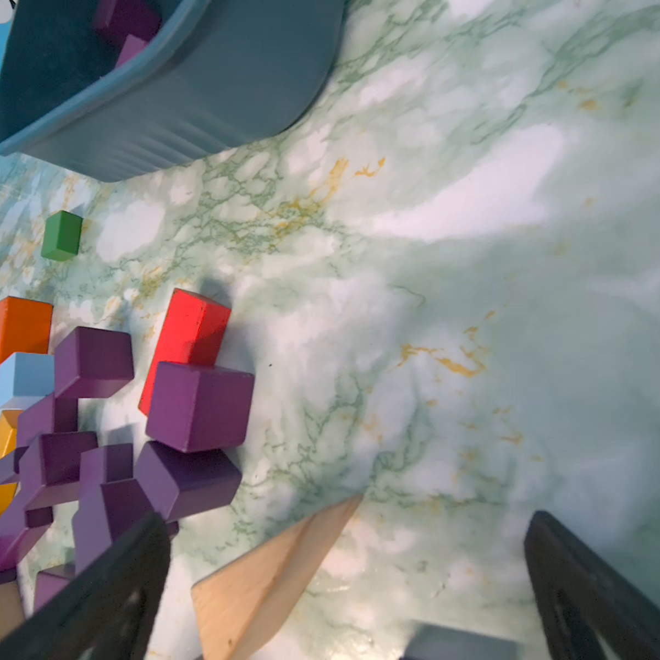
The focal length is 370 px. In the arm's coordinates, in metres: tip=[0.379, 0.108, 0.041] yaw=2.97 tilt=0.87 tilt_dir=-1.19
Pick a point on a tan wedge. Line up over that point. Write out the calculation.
Tan wedge: pixel (275, 571)
Spot straight below the gripper: (389, 509)
Error right in the image ≈ -0.023 m
Error up in the image ≈ -0.013 m
Image right, in the arm's axes = (cos(yaw), sin(yaw)) = (cos(2.97), sin(2.97)) = (-0.985, 0.171)
Image up, in the arm's axes = (-sin(yaw), cos(yaw)) = (-0.171, -0.985)
Move = error right × image right + error up × image up = -0.023 × (-0.985, 0.171) + (-0.013) × (-0.171, -0.985) = (0.025, 0.009) m
New position = tip + move = (0.379, 0.108) + (0.025, 0.009) = (0.404, 0.117) m
Distance to move = √(0.025² + 0.009²) = 0.027 m
Lined up before moving (within 0.02 m)? 0.027 ≥ 0.02, so no
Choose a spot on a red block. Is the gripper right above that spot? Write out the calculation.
Red block: pixel (189, 336)
Spot straight below the gripper: (389, 509)
Error right in the image ≈ -0.090 m
Error up in the image ≈ 0.061 m
Image right, in the arm's axes = (cos(yaw), sin(yaw)) = (cos(2.97), sin(2.97)) = (-0.985, 0.171)
Image up, in the arm's axes = (-sin(yaw), cos(yaw)) = (-0.171, -0.985)
Move = error right × image right + error up × image up = -0.090 × (-0.985, 0.171) + 0.061 × (-0.171, -0.985) = (0.078, -0.075) m
New position = tip + move = (0.379, 0.108) + (0.078, -0.075) = (0.457, 0.033) m
Distance to move = √(0.078² + (-0.075)²) = 0.108 m
Lined up (within 0.02 m)? 0.108 ≥ 0.02, so no
